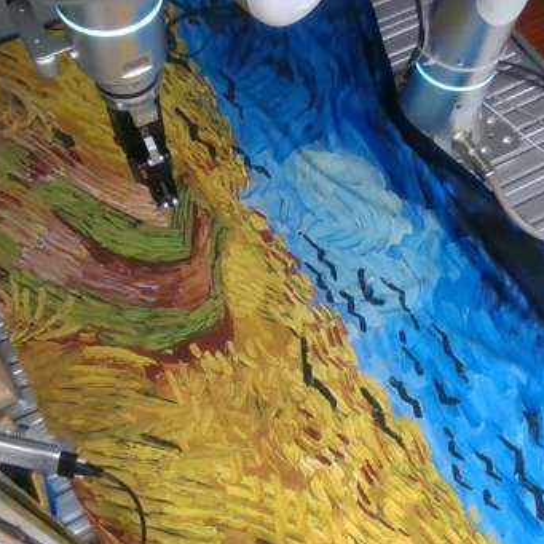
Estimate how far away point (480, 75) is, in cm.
106.0
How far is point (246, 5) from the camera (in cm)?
64.5
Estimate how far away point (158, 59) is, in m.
0.743
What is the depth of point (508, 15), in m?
0.963
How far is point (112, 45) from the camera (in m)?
0.691
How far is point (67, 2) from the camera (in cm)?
65.4
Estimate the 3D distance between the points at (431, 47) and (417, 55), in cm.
5.0
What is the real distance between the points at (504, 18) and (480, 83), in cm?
12.9
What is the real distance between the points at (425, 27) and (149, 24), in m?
0.498
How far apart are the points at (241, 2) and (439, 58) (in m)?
0.481
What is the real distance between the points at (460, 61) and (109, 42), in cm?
54.5
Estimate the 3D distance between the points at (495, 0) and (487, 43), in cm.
8.8
